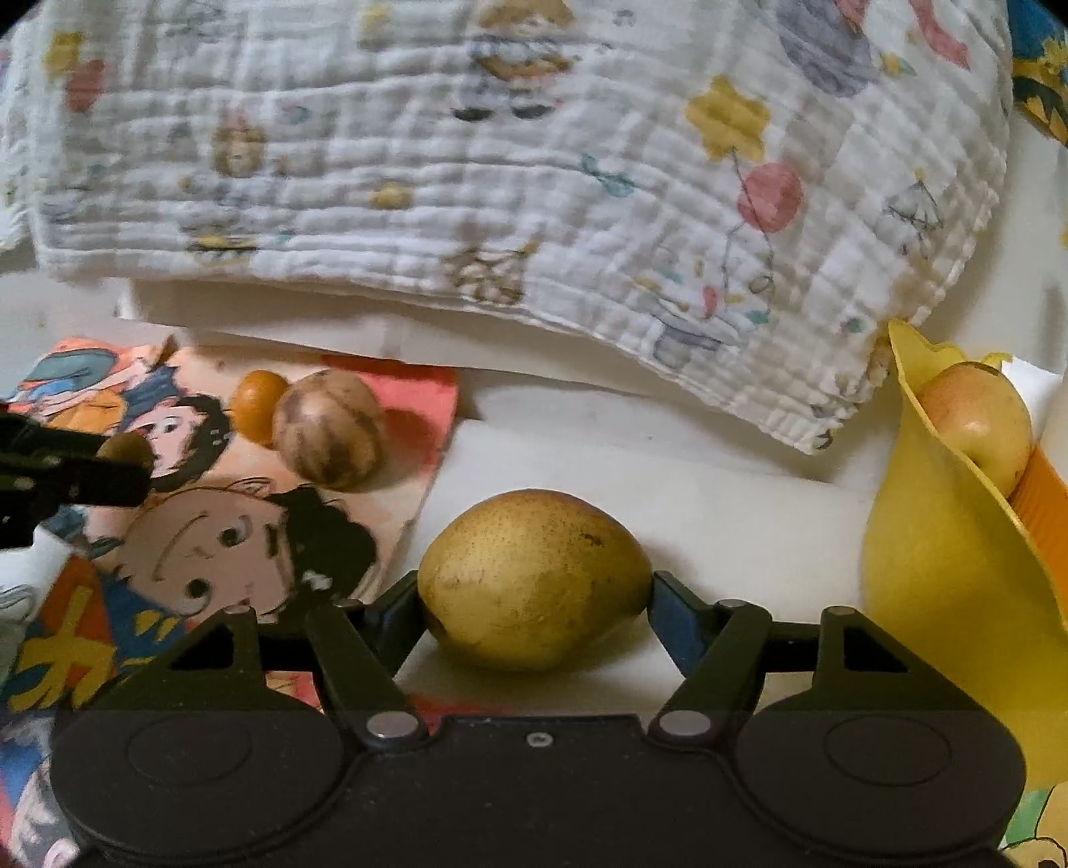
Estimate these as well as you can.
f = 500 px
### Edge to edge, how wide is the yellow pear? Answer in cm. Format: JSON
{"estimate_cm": 5.5}

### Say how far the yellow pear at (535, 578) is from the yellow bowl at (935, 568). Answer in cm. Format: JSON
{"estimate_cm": 12.1}

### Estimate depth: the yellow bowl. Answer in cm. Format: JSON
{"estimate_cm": 11.4}

